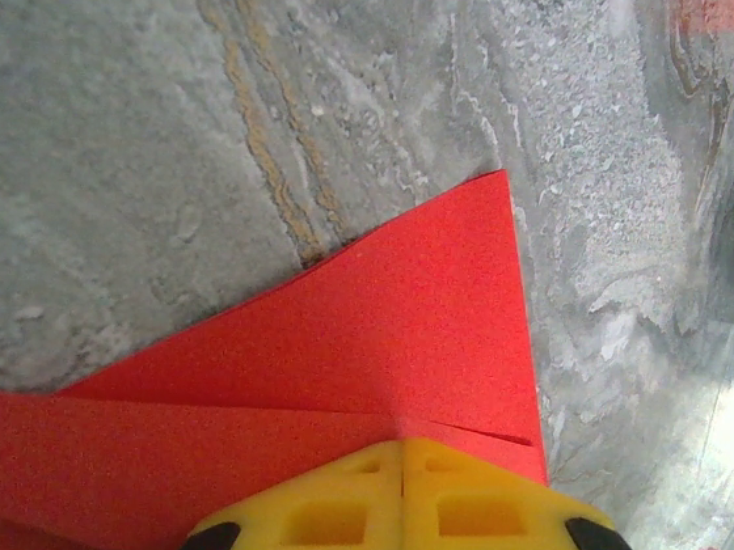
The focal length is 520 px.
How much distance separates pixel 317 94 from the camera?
6.6cm

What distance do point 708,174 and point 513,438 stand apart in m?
0.138

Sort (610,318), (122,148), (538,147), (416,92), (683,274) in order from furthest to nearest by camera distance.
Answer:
1. (683,274)
2. (610,318)
3. (538,147)
4. (416,92)
5. (122,148)

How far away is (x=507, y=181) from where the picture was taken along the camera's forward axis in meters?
0.098

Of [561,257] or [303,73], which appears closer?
[303,73]

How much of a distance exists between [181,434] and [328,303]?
0.082 ft

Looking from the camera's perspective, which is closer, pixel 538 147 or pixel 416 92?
pixel 416 92

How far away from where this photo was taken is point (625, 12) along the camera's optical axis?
0.115 meters

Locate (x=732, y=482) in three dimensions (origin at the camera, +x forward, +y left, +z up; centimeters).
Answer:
(40.9, -30.3, -17.3)

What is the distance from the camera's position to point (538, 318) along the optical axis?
119 millimetres

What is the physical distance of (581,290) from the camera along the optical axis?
13.2 centimetres

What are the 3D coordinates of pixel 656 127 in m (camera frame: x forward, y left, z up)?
(0.141, -0.082, 0.042)

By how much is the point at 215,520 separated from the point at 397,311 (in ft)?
0.128

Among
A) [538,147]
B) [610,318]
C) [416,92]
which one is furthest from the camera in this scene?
[610,318]

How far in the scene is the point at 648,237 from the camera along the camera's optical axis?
156 millimetres

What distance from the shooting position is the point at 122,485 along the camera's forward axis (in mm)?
59

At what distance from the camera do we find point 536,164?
104 millimetres

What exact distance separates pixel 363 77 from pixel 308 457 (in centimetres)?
5.5

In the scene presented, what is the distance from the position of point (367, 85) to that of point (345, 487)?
0.056m

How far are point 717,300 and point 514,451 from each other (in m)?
0.183

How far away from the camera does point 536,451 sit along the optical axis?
0.402 ft

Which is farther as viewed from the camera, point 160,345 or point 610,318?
point 610,318

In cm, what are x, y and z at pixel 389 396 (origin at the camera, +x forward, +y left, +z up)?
(8.5, -0.4, -2.0)
